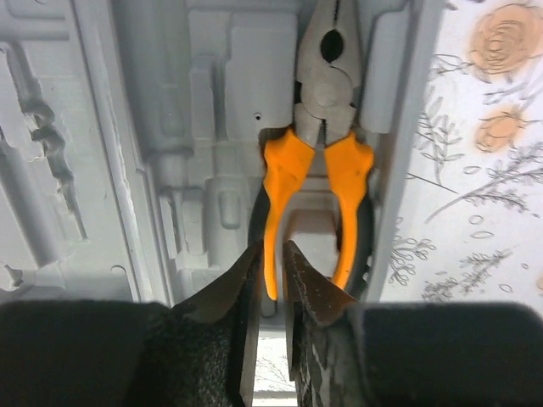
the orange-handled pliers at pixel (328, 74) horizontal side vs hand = right
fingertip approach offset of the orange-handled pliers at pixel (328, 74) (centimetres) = 4
